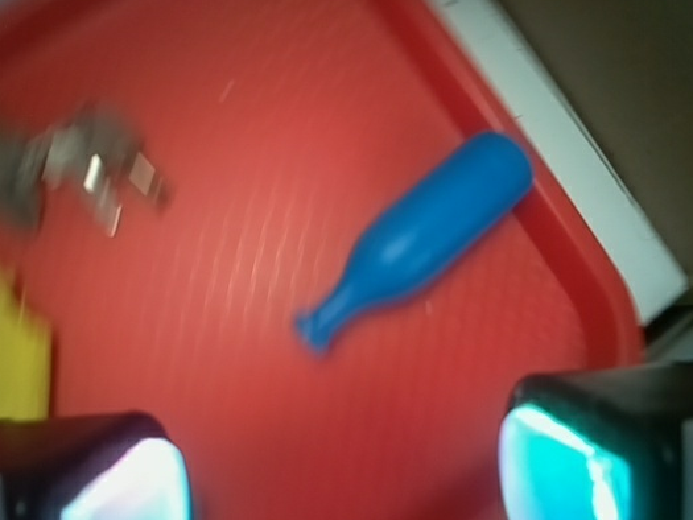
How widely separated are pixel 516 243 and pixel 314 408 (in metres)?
0.12

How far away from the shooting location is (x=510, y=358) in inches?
7.72

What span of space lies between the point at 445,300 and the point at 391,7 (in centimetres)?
14.3

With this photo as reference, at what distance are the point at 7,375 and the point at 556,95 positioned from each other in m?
0.29

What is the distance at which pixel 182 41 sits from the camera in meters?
0.21

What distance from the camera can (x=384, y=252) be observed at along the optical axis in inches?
7.00

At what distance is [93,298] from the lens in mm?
188

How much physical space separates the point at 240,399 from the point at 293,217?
0.277ft

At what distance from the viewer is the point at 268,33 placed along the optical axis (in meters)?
0.22

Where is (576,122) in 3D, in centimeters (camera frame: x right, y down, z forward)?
(11.8, -7.2, 22.2)

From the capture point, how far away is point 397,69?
0.22 metres

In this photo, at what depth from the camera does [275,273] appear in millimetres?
196

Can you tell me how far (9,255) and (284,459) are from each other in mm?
154

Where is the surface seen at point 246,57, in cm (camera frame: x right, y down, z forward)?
(-4.9, -9.9, 21.4)

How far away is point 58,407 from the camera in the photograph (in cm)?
17.8

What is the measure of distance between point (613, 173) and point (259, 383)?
202 millimetres

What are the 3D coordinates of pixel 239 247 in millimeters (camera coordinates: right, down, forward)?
(-48, -6, 197)

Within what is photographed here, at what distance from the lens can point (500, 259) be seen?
20.5 centimetres
